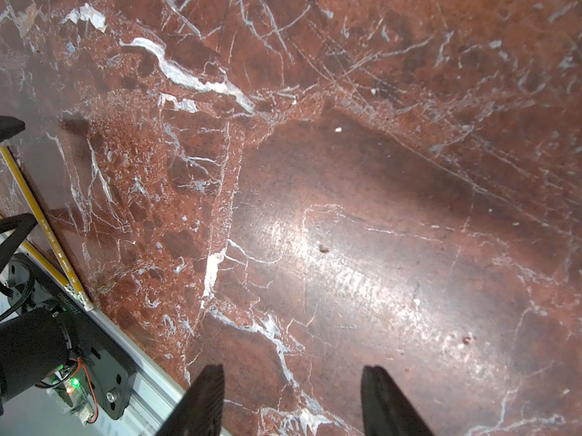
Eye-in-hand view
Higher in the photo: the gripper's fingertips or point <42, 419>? In the photo, the gripper's fingertips appear higher than point <42, 419>.
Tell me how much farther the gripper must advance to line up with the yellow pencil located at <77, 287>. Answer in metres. Close to 0.171 metres.
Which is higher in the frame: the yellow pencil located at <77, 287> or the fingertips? In the frame, the yellow pencil located at <77, 287> appears higher than the fingertips.
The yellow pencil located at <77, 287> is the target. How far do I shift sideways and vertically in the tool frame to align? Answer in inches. It's 8.5 inches to the left and 4.6 inches down.
